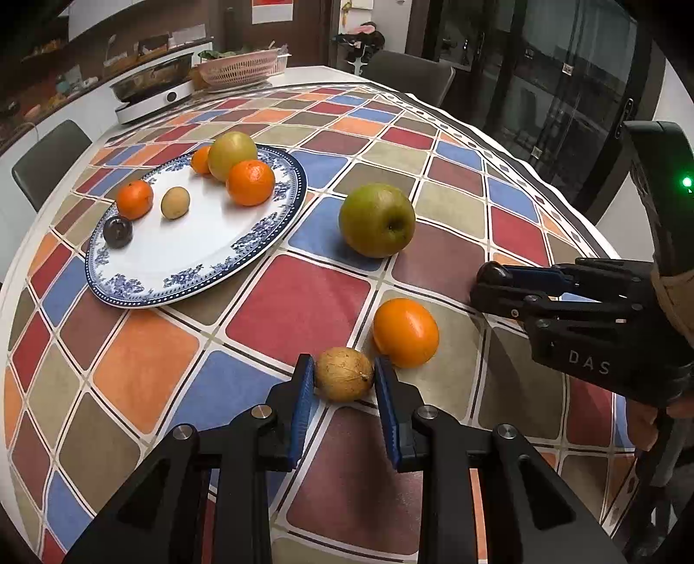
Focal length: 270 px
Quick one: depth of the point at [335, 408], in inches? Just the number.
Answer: 4.9
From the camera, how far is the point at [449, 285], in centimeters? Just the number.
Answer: 17.2
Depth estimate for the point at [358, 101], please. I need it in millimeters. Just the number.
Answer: 424
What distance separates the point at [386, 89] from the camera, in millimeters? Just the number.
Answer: 539
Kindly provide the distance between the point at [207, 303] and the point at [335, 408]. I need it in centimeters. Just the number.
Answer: 9.9
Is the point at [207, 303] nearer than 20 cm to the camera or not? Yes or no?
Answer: Yes
